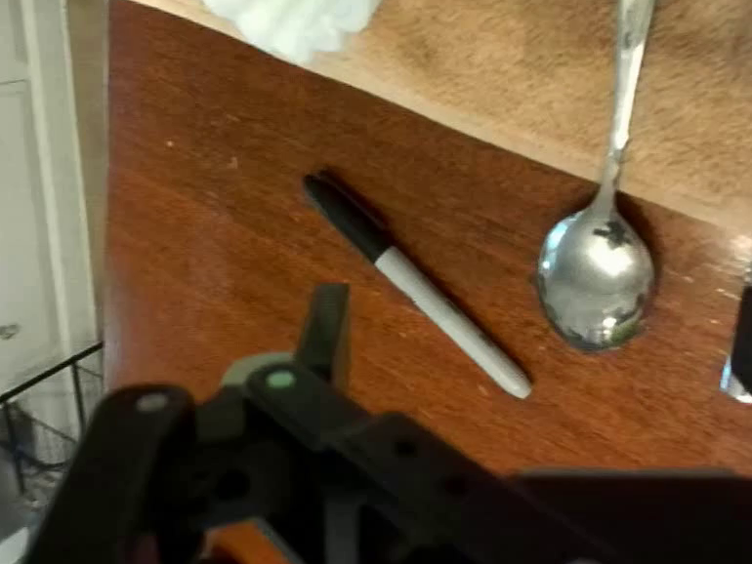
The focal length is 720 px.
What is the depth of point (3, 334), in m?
1.676
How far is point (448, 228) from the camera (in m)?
0.304
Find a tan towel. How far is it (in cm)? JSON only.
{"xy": [482, 49], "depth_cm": 26.5}
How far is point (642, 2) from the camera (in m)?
0.229
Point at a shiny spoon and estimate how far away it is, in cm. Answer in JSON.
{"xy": [596, 266], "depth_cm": 26.5}
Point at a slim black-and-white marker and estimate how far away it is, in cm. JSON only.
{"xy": [340, 208], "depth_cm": 31.7}
